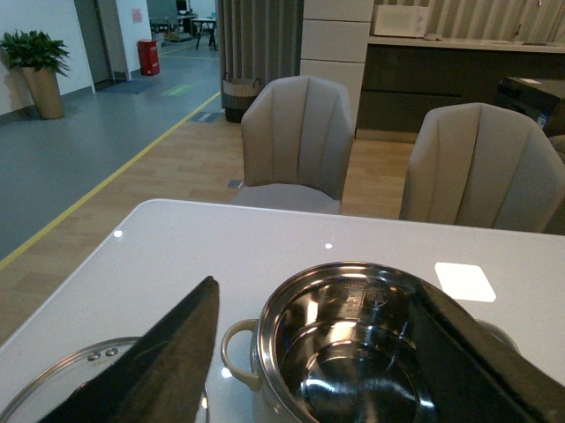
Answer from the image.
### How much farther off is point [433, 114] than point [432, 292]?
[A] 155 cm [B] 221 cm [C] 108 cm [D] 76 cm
[C] 108 cm

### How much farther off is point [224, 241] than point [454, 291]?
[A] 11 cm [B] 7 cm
[A] 11 cm

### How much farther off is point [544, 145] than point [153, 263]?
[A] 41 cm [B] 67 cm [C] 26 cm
[A] 41 cm

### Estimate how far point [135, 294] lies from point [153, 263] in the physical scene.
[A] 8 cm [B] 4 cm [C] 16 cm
[A] 8 cm

